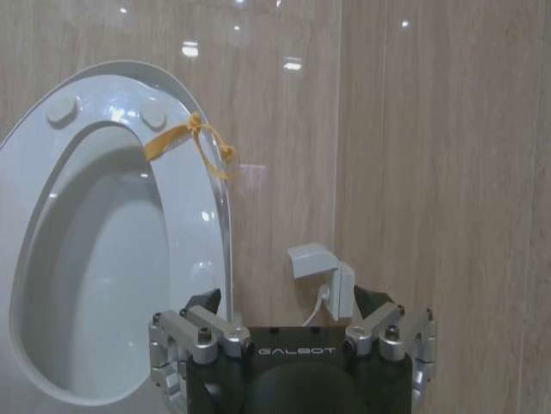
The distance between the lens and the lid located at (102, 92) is 16.5 inches.
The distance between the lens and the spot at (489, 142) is 14.1 inches.
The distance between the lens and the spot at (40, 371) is 15.5 inches.
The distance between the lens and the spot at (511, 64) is 13.1 inches.
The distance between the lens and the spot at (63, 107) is 15.8 inches.
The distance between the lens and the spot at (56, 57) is 27.5 inches.
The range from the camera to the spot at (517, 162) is 12.6 inches.
